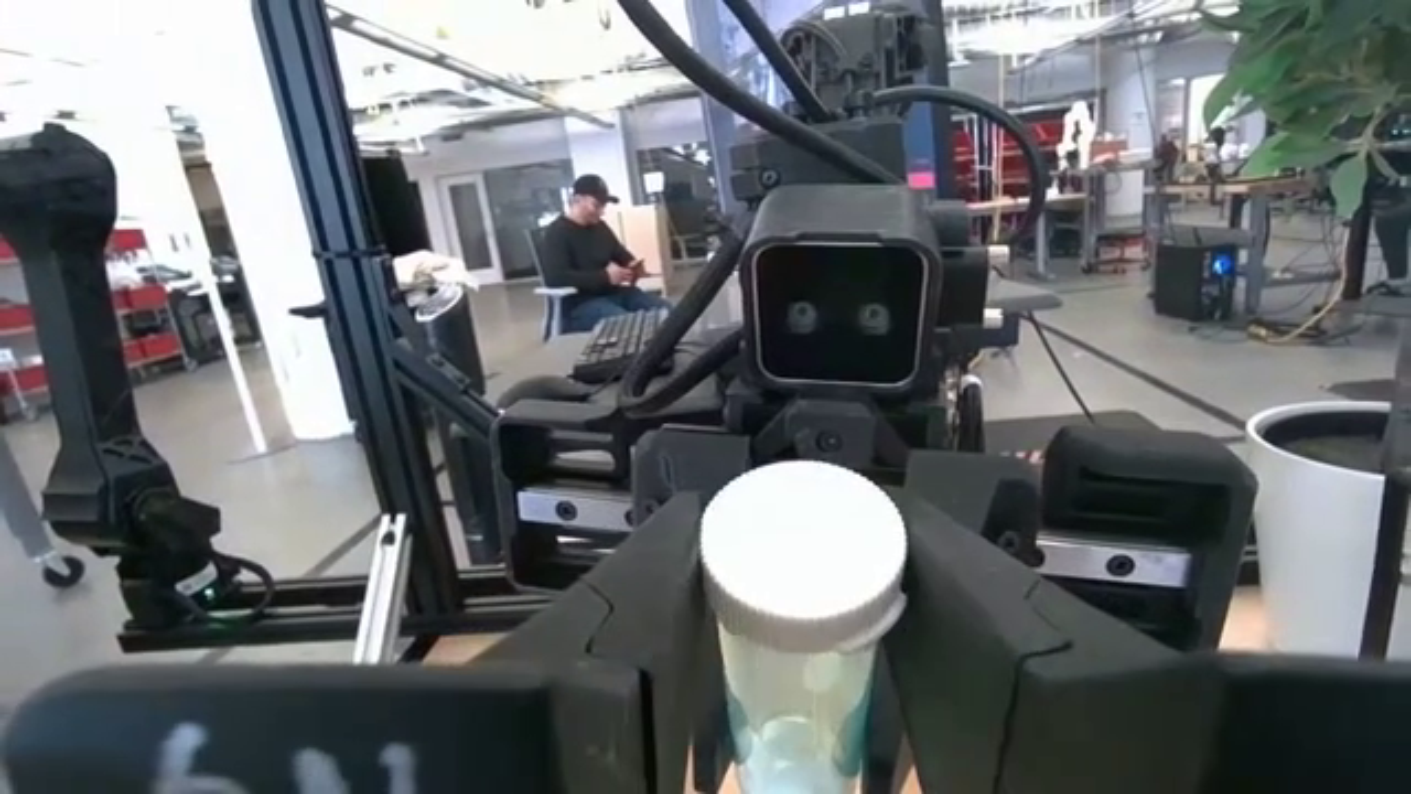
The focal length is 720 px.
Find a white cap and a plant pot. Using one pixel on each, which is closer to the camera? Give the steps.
White cap: pixel (801, 521), depth ≈ 8.9 cm
Plant pot: pixel (1315, 440), depth ≈ 42.9 cm
Comparison: 8.9 < 42.9
Answer: white cap
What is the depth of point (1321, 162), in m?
0.39
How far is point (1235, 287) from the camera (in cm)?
421.6
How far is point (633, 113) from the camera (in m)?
4.86
